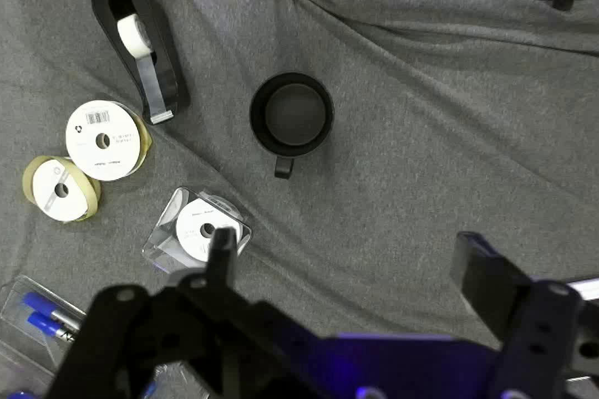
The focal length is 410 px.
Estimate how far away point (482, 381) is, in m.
0.08
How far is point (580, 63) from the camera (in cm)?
42.3
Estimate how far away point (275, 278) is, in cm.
53.6
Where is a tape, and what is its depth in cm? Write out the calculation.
Location: (59, 189)
Edge pixels: (27, 165), (93, 213)
Size in the image = sqrt((93 - 27)^2 + (213 - 165)^2) = 82 px
Physical size ≈ 10.7 cm
Distance = focal length * physical size / size in the image = 410 * 10.7 / 82 = 53.5 cm
